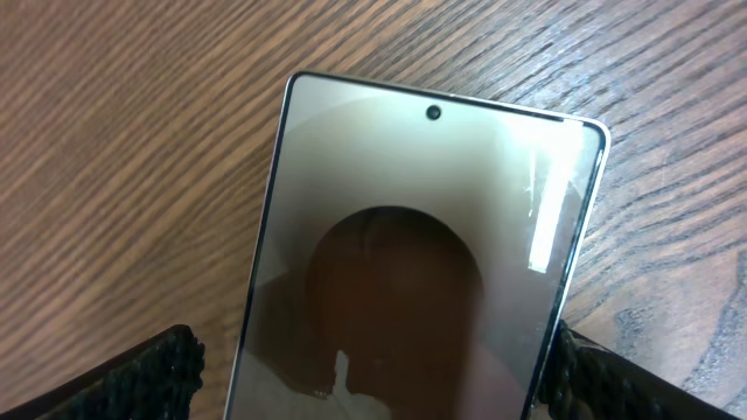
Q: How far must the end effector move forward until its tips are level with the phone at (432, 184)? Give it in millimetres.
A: Around 14 millimetres forward.
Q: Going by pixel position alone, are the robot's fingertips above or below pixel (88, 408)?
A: The robot's fingertips appear above pixel (88, 408) in the frame.
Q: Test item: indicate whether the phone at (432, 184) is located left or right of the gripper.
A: Should be right.
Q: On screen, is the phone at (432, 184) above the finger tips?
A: Yes.
